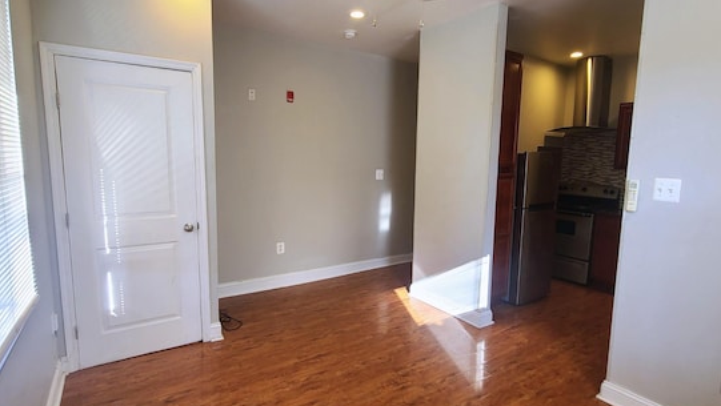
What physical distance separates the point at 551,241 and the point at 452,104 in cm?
167

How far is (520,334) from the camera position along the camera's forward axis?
3117mm

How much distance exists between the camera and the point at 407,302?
384 centimetres

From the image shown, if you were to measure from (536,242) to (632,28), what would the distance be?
2037 millimetres

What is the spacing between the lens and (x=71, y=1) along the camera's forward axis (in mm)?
2476

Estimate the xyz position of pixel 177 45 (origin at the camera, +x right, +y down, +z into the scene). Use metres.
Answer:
(-1.17, -1.01, 2.77)

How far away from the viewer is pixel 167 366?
2.68 m

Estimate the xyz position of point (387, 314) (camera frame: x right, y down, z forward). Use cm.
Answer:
(24, 97, 355)

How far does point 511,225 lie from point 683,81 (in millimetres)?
1920

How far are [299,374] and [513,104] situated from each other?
2671 mm

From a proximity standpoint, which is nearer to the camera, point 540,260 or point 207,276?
point 207,276

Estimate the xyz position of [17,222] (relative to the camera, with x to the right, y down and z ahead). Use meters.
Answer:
(-1.56, 0.09, 1.96)

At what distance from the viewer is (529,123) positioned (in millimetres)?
4825

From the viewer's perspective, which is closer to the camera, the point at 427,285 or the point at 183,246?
the point at 183,246

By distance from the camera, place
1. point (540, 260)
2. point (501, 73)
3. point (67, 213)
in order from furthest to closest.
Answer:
point (540, 260) → point (501, 73) → point (67, 213)

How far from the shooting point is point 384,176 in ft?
16.2

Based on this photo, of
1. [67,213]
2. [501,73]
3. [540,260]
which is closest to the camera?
[67,213]

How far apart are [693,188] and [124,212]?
3.19m

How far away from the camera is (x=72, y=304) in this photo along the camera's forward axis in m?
2.61

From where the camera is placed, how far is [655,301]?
203 centimetres

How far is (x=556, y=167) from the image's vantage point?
385cm

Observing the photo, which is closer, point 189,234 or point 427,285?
point 189,234

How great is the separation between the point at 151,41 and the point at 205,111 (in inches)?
19.8
